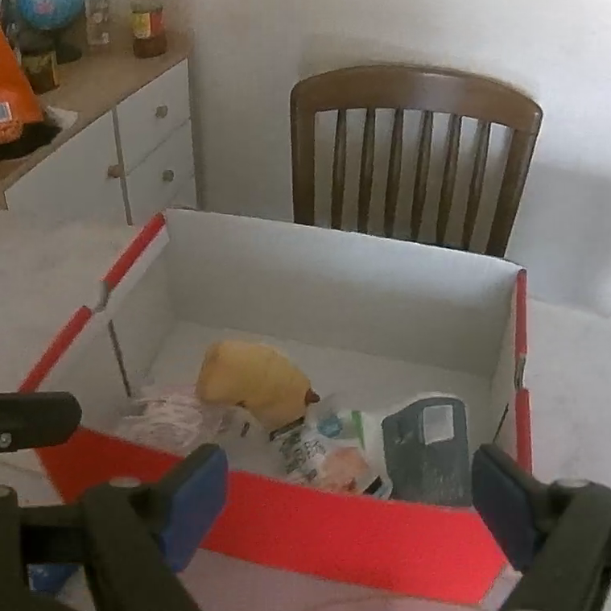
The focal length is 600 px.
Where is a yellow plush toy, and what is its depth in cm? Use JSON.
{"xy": [249, 380], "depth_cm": 36.5}
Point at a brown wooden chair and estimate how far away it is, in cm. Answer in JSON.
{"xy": [414, 153], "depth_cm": 111.2}
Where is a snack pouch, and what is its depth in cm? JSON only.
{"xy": [334, 451], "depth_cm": 37.9}
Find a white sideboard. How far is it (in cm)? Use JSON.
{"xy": [109, 153], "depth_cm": 88.1}
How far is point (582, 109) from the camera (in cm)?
102.9
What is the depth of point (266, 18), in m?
1.034
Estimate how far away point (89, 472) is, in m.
0.310
